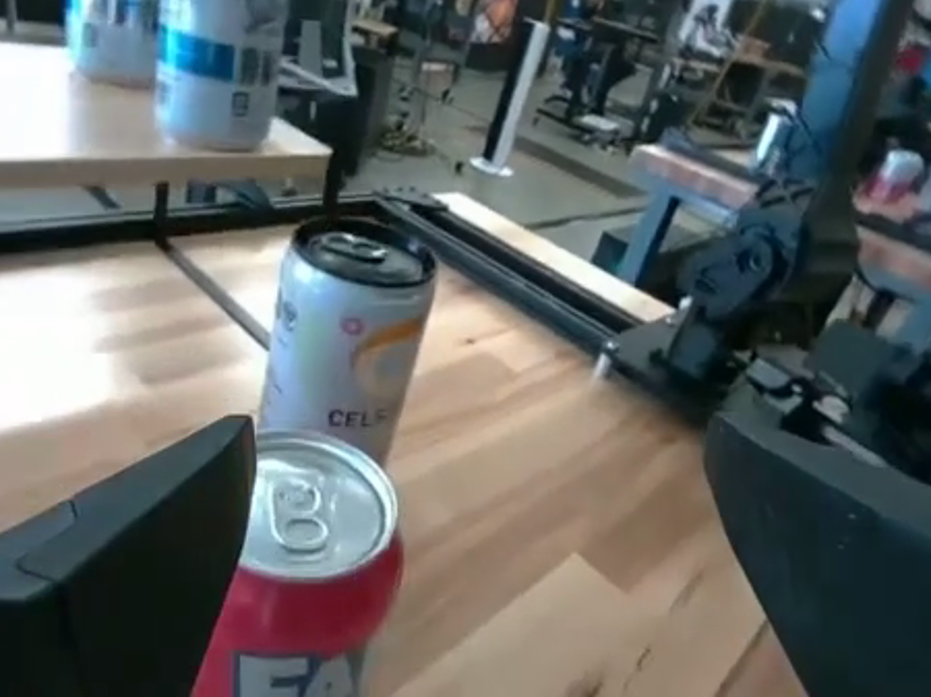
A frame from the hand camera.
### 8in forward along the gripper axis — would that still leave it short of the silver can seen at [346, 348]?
Nope.

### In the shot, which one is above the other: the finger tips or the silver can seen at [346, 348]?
The silver can seen at [346, 348].

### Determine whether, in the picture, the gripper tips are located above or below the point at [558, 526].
Above.

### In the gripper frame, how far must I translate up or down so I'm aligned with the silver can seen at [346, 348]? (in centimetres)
3.0cm down.

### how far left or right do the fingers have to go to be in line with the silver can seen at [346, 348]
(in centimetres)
3.9cm to the left.

